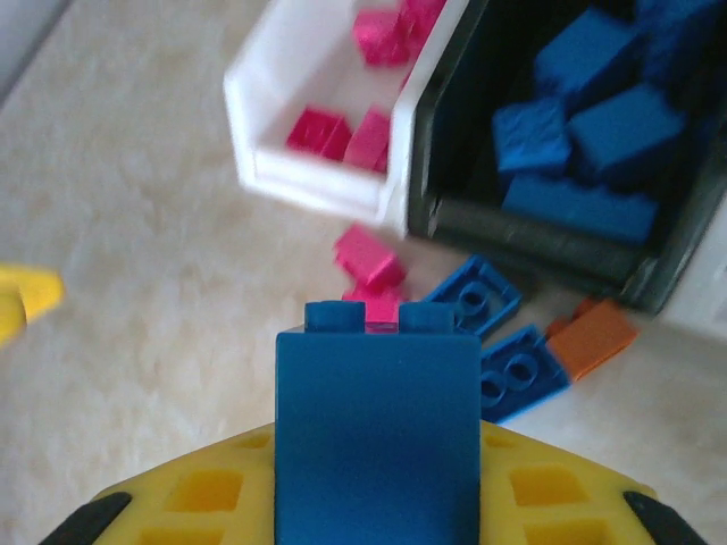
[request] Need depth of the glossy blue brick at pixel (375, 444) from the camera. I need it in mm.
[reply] 70 millimeters.
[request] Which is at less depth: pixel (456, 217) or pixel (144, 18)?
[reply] Pixel (456, 217).
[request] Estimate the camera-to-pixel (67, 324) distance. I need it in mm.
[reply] 343 millimeters.
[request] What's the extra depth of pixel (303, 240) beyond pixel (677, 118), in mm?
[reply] 91 millimeters.
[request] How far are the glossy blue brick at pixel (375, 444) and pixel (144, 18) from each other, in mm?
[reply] 530 millimeters.
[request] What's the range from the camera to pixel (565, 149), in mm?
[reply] 208 millimeters.
